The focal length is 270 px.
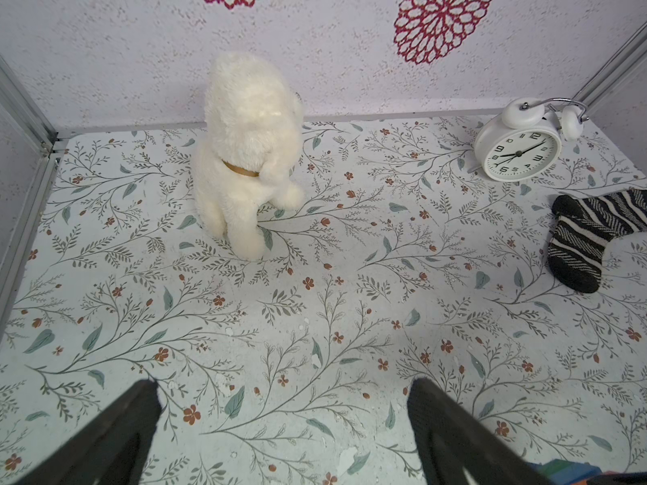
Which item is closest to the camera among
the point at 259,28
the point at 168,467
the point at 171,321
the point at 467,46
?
the point at 168,467

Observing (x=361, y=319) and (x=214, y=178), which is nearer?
(x=214, y=178)

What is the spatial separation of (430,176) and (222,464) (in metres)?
0.51

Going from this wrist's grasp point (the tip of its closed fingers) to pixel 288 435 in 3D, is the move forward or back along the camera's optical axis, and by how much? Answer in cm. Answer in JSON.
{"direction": "forward", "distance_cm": 20.6}

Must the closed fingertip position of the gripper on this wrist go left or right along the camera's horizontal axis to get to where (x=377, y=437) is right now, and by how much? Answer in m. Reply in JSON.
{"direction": "right", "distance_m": 0.071}

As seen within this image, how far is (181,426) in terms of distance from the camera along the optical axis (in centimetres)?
28.4

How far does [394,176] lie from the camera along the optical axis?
1.679 feet

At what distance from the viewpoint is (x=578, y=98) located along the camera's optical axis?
728 mm

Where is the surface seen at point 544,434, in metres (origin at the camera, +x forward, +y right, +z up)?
(0.354, 0.256, -0.210)

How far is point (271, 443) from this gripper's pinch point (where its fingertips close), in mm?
259

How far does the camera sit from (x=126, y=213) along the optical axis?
386 millimetres

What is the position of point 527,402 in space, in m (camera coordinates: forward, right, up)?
(0.368, 0.246, -0.184)

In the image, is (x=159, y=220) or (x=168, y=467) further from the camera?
(x=159, y=220)

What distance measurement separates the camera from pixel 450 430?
78mm

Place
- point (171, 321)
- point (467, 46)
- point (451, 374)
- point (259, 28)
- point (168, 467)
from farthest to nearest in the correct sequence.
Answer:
point (467, 46) → point (259, 28) → point (451, 374) → point (171, 321) → point (168, 467)

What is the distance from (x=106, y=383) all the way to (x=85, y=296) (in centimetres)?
11.2

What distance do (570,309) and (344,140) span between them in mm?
432

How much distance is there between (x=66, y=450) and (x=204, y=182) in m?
0.33

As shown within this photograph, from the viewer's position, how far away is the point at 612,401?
389 millimetres

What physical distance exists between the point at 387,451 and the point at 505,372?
0.18m

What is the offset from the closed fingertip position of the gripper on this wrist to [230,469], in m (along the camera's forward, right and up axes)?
(0.182, -0.087, -0.174)

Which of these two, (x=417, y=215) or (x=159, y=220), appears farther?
(x=417, y=215)

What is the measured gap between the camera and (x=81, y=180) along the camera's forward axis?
0.40 meters

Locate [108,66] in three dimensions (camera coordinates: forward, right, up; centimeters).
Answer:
(40.2, -35.3, 27.3)

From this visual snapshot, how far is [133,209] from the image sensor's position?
1.282 feet

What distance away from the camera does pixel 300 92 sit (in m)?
0.53

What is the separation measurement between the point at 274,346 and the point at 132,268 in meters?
0.22
